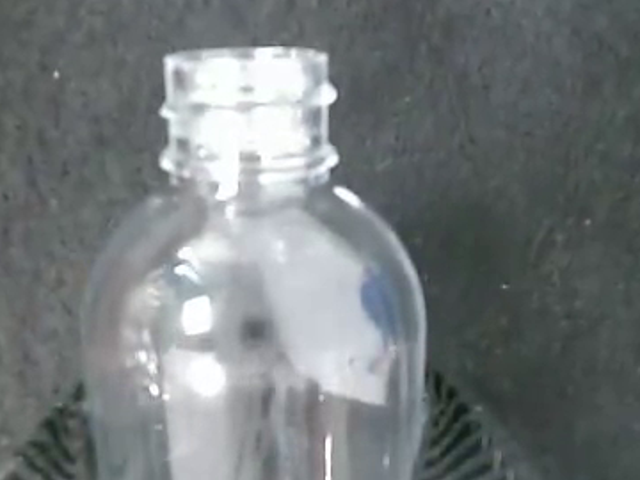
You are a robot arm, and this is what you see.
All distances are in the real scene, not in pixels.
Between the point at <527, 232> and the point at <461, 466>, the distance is 0.05 metres.
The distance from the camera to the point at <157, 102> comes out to 0.14 metres.
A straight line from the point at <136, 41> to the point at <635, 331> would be 0.10 metres long.
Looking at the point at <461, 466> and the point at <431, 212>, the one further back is the point at <431, 212>.
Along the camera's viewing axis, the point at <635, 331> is 0.14 metres out.
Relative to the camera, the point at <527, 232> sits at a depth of 0.14 metres.
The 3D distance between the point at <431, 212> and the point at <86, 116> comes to 0.06 metres.
